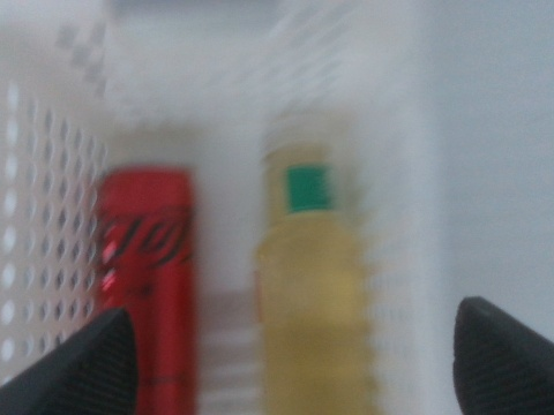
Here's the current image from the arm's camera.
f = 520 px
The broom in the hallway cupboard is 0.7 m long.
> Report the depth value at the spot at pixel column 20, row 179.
About 23.1 cm
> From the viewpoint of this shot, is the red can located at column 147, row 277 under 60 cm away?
Yes
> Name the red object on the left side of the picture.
a drink can
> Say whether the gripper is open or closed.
The gripper is open.
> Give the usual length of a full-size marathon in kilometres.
about 42.2 km
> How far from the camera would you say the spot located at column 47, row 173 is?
About 25.8 cm
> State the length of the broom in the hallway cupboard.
0.7 m
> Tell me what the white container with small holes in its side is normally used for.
holding or storing things
